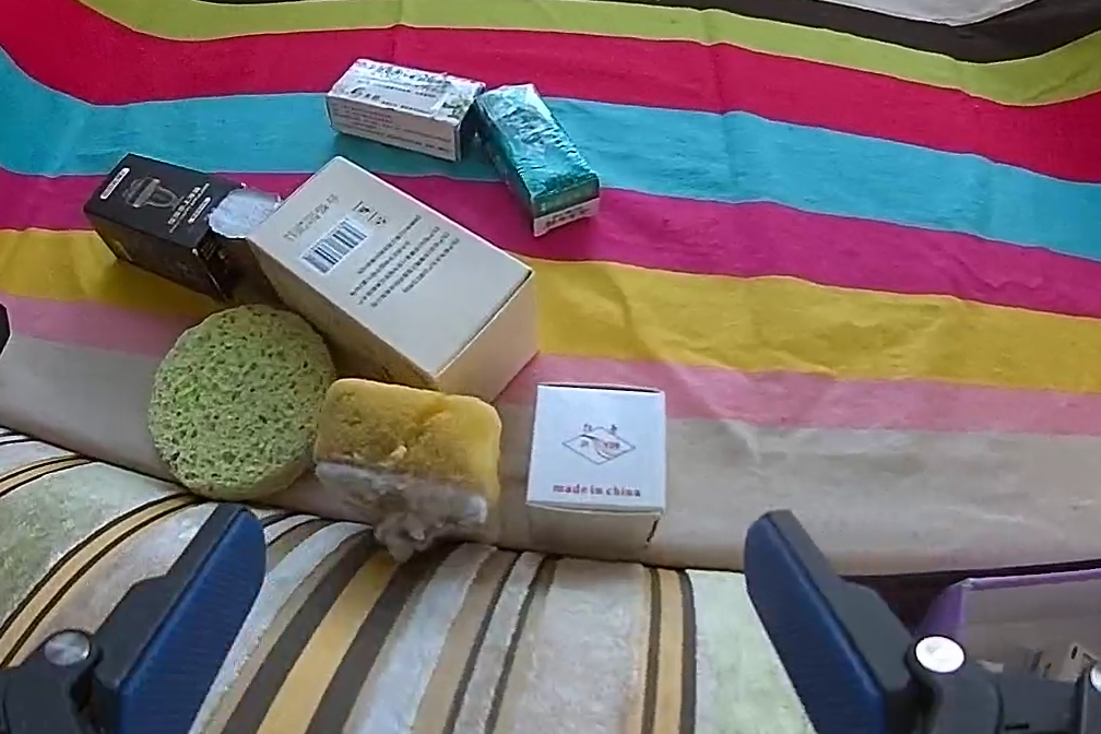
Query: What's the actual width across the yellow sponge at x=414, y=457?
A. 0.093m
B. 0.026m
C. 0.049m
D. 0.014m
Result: C. 0.049m
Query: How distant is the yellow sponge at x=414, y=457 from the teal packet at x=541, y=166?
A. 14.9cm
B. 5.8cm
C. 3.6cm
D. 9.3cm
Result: A. 14.9cm
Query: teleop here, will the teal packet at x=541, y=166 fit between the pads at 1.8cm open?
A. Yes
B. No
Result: B. No
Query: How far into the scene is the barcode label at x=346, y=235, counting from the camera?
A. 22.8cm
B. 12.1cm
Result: A. 22.8cm
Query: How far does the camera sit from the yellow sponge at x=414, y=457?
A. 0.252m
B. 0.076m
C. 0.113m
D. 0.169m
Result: D. 0.169m
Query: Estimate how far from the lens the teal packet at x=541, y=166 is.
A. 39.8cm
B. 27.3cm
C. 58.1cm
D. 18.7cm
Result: B. 27.3cm
